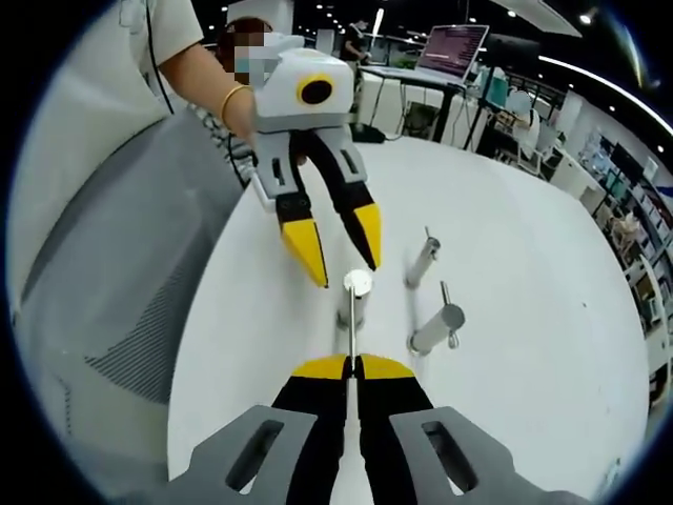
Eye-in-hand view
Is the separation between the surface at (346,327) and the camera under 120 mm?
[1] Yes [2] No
2
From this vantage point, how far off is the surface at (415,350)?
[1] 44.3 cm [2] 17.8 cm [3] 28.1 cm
2
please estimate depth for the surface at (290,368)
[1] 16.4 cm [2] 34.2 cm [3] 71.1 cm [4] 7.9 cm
1
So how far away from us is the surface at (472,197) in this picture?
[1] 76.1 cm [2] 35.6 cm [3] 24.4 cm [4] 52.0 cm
2
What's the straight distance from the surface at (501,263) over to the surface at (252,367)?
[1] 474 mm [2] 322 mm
2
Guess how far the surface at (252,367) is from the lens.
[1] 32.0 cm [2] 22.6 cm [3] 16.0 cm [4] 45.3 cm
3
